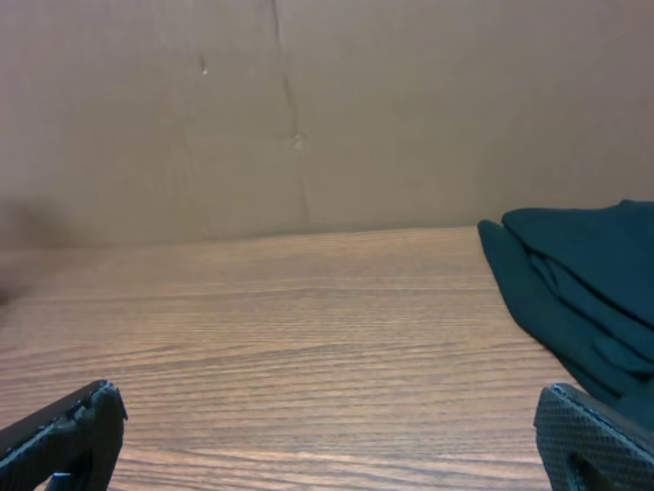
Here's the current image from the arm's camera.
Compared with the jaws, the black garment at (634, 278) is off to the right.
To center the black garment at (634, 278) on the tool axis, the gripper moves 0.289 m to the right and 0.132 m down.
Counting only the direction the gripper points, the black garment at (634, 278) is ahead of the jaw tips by 0.296 m.
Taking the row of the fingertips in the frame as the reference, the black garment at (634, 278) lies above it.
